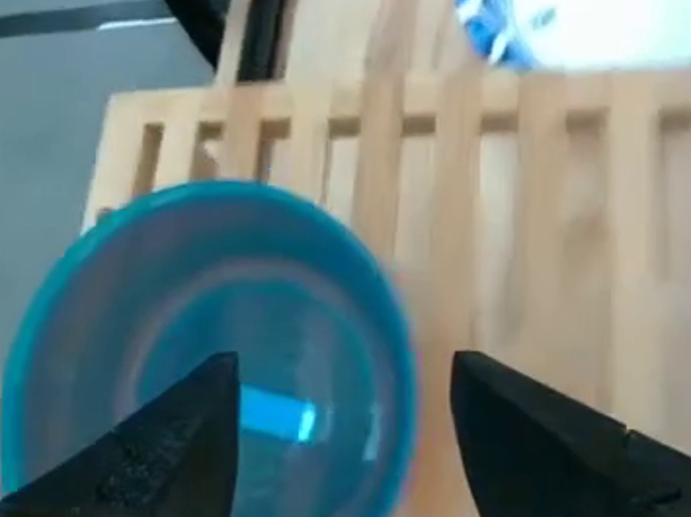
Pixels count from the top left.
Query: Left or right of the claw is the bowl located at (219, 268)? Format: JSON
Result: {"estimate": "left"}
Query: Approach-axis distance from fingertips to the bowl located at (219, 268), please. I need it in mm. Roughly is fine. Format: JSON
Result: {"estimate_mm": 99}
